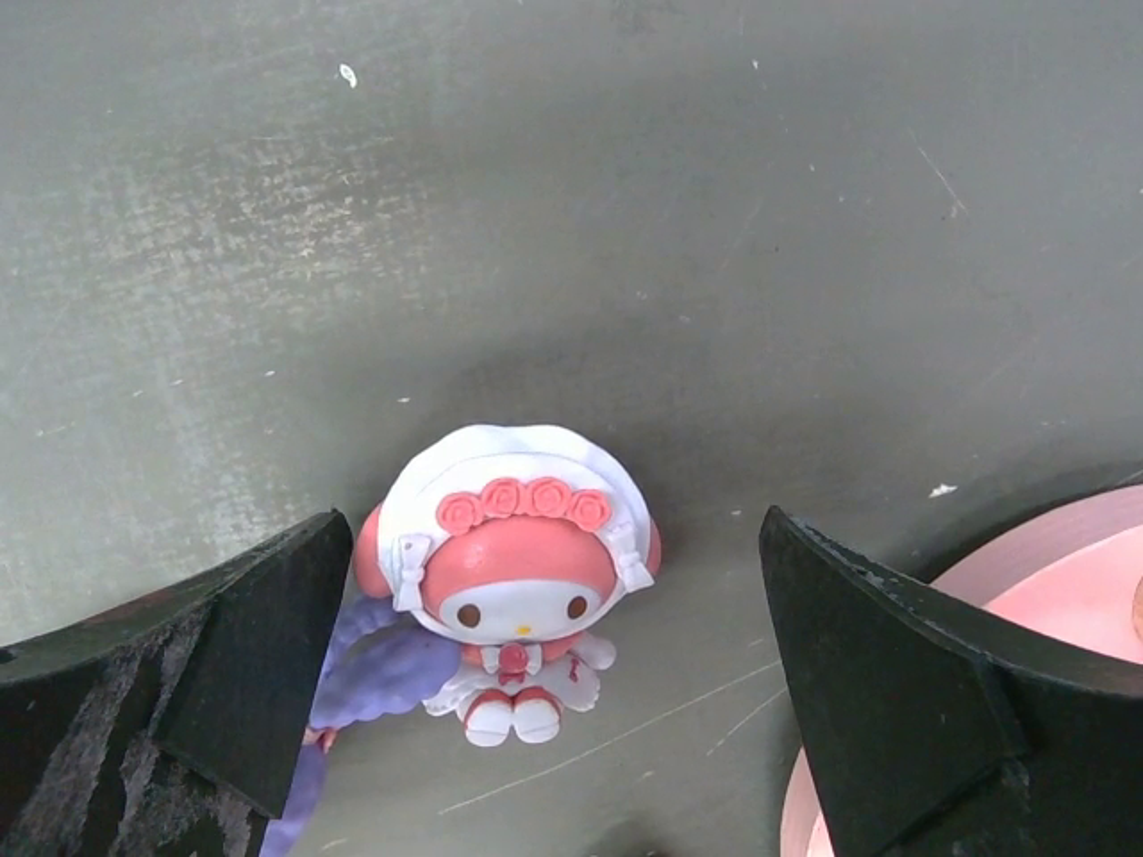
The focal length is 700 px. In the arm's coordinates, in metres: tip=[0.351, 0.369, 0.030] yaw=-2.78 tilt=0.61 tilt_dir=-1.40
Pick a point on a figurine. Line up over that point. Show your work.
Figurine: pixel (515, 599)
Where the gripper would land: (553, 529)
Error right in the picture ≈ -0.010 m
Error up in the picture ≈ -0.001 m
Picture right, in the arm's axes = (cos(yaw), sin(yaw)) = (cos(-2.78), sin(-2.78)) = (-0.935, -0.354)
Picture up, in the arm's axes = (-sin(yaw), cos(yaw)) = (0.354, -0.935)
Move = error right × picture right + error up × picture up = -0.010 × (-0.935, -0.354) + (-0.001) × (0.354, -0.935) = (0.009, 0.004) m
New position = tip + move = (0.351, 0.369) + (0.009, 0.004) = (0.360, 0.373) m
Distance to move = √(0.009² + 0.004²) = 0.010 m
Lined up before the move (within 0.02 m)? 0.010 < 0.02, so yes
